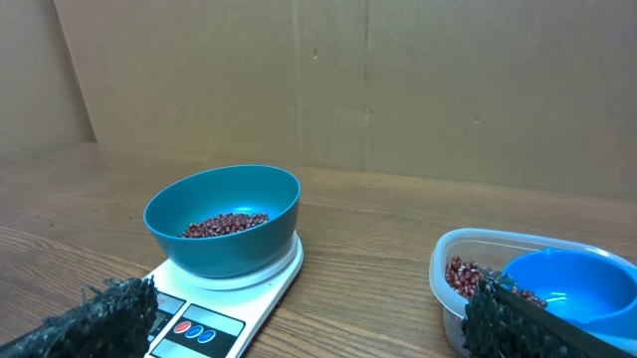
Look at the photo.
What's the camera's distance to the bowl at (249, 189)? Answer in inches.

17.1

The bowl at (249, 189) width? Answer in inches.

5.3

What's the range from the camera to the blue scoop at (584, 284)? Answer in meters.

0.275

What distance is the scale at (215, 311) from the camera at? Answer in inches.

12.2

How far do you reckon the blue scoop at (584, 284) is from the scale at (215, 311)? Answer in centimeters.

33.2

